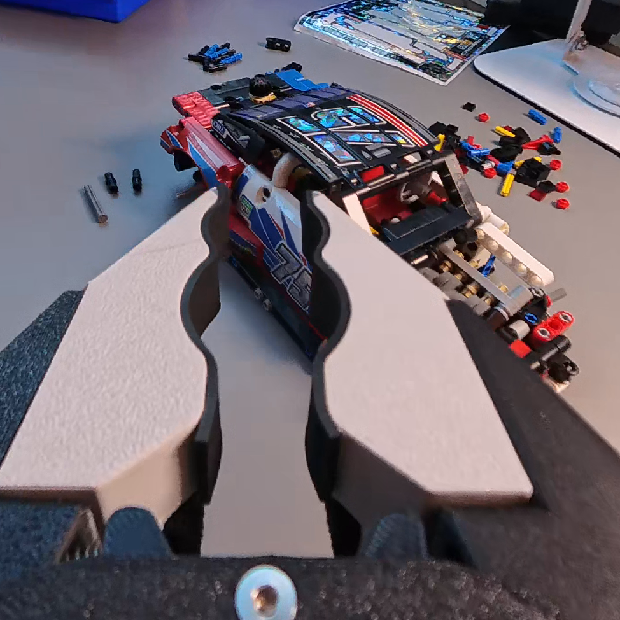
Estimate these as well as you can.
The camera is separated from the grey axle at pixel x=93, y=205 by 28.1 cm.
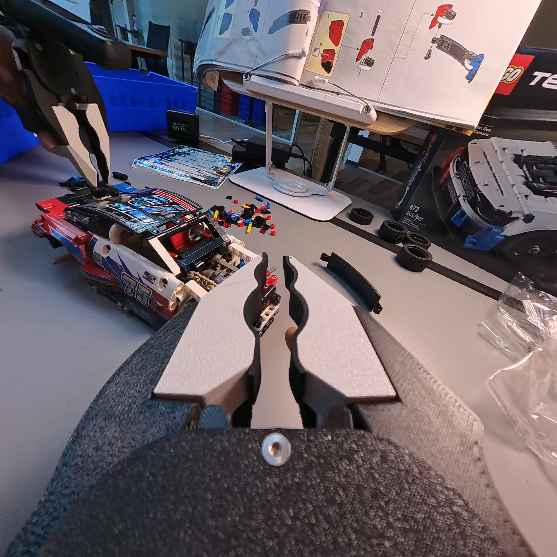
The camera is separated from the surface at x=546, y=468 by 18.0 cm.
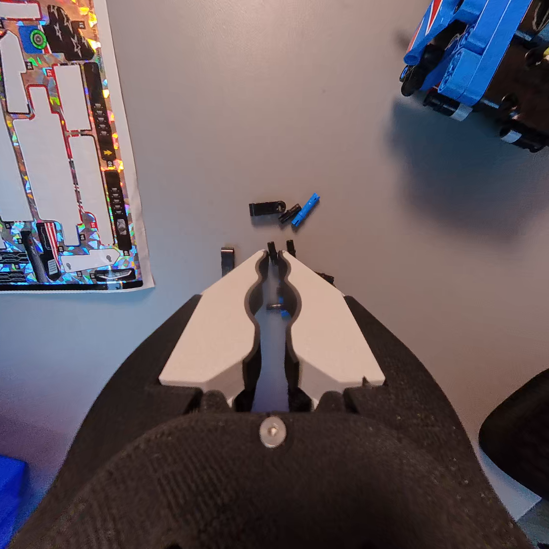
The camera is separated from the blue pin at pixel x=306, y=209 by 14.8 cm.
